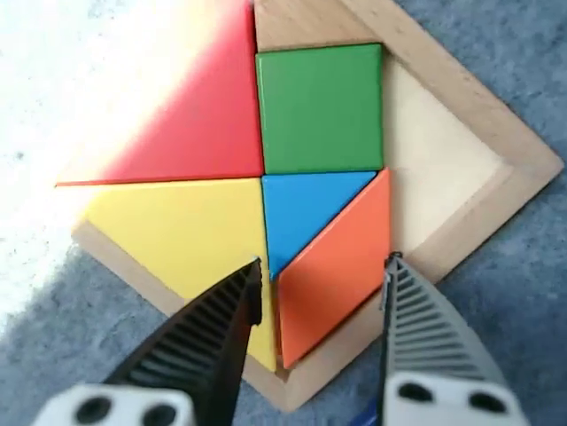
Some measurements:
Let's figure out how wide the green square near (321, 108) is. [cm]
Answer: 3.5 cm
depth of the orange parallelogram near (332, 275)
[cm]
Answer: 12.7 cm
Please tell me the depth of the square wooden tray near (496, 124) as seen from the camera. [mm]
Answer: 115 mm
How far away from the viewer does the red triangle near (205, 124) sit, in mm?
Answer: 123 mm
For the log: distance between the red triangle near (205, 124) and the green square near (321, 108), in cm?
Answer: 3.6 cm
